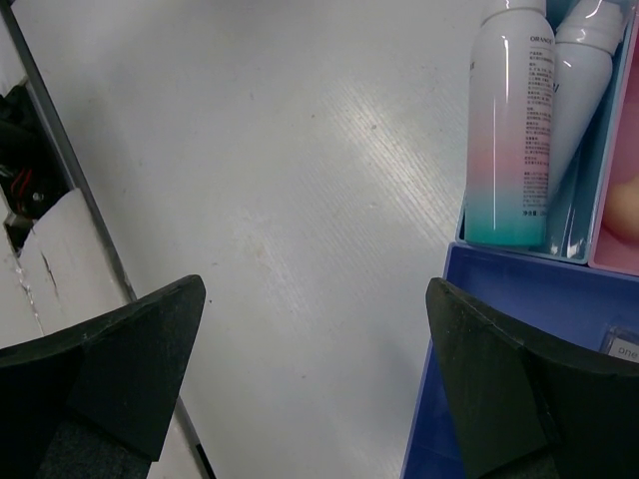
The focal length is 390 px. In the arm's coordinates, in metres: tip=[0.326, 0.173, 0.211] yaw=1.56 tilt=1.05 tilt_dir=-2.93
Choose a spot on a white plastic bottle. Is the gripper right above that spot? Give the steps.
White plastic bottle: pixel (513, 50)
Spot straight below the gripper: (404, 289)
Gap right in the picture ≈ 0.083 m
Gap up in the picture ≈ 0.127 m
Picture right, in the arm's axes = (cos(yaw), sin(yaw)) = (cos(1.56), sin(1.56)) = (0.011, 1.000)
Picture up, in the arm's axes = (-sin(yaw), cos(yaw)) = (-1.000, 0.011)
Move = gap right × picture right + gap up × picture up = 0.083 × (0.011, 1.000) + 0.127 × (-1.000, 0.011) = (-0.126, 0.084) m
New position = tip + move = (0.326, 0.173) + (-0.126, 0.084) = (0.200, 0.257) m
Distance to move = √((-0.126)² + 0.084²) = 0.151 m
Lined up (within 0.02 m)? 0.151 ≥ 0.02, so no
